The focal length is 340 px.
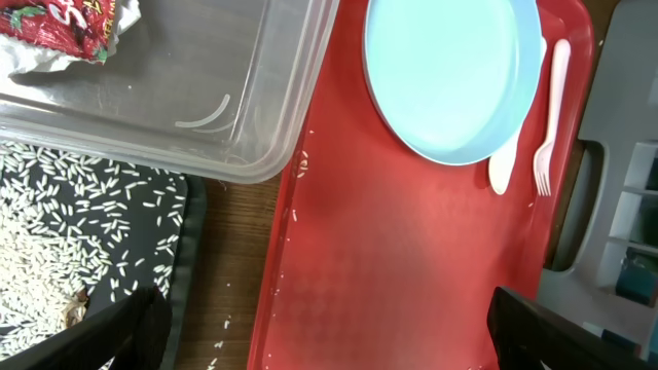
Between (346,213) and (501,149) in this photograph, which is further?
(501,149)

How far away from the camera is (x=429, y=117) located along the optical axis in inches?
11.26

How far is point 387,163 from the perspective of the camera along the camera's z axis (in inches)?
10.90

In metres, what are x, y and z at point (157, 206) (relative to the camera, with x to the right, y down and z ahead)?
(-0.110, 0.013, 0.213)

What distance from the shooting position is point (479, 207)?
0.324 m

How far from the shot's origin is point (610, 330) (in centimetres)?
31.6

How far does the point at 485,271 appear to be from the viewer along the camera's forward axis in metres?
0.340

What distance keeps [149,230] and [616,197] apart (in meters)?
0.423

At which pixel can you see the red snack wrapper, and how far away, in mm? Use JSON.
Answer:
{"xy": [62, 25], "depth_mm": 157}

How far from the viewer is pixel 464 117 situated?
30.1 cm

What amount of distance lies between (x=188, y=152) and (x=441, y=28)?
22.6 cm

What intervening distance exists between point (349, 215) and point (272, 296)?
3.37 inches

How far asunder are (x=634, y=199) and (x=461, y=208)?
0.174 m

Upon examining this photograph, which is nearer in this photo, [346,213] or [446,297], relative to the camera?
[346,213]

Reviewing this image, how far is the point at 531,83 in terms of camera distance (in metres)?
0.308

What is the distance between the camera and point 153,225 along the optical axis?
21.3cm

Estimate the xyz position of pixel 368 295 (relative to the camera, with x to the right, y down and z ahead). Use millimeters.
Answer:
(34, 94, 287)

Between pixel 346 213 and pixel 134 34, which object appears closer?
pixel 134 34
